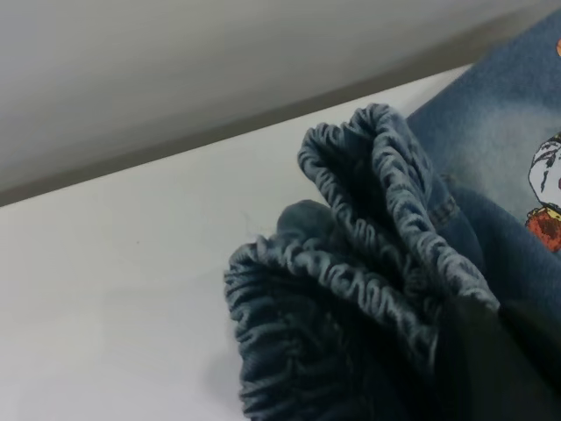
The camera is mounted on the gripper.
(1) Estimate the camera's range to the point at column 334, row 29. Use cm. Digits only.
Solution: 41.1
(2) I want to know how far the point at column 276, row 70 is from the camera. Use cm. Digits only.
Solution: 42.8
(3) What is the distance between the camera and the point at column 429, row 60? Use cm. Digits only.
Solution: 47.7
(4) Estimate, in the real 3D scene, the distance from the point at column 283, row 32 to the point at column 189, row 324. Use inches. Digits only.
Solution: 8.7
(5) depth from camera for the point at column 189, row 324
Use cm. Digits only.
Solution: 33.6
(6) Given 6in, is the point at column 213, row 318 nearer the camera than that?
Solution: No
